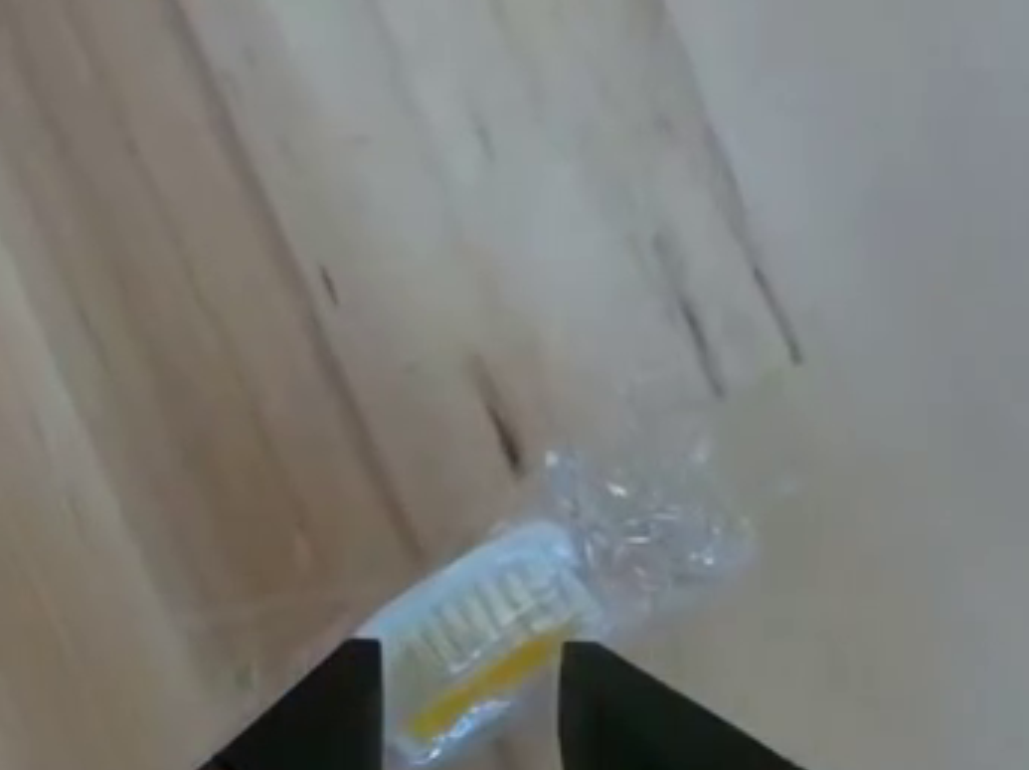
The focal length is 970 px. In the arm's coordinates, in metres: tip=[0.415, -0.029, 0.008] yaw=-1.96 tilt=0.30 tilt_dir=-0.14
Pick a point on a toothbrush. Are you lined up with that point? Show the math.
Toothbrush: at (505, 607)
Going straight down, the gripper lands at: (471, 651)
Gap right in the picture ≈ 0.004 m
Gap up in the picture ≈ 0.006 m
Picture right, in the arm's axes = (cos(yaw), sin(yaw)) = (cos(-1.96), sin(-1.96)) = (-0.379, -0.925)
Picture up, in the arm's axes = (-sin(yaw), cos(yaw)) = (0.925, -0.379)
Move = gap right · picture right + gap up · picture up = 0.004 · (-0.379, -0.925) + 0.006 · (0.925, -0.379) = (0.004, -0.006) m
New position = tip + move = (0.415, -0.029) + (0.004, -0.006) = (0.419, -0.035) m
Distance to move = √(0.004² + (-0.006)²) = 0.007 m
Lined up (within 0.02 m)? 0.007 < 0.02, so yes
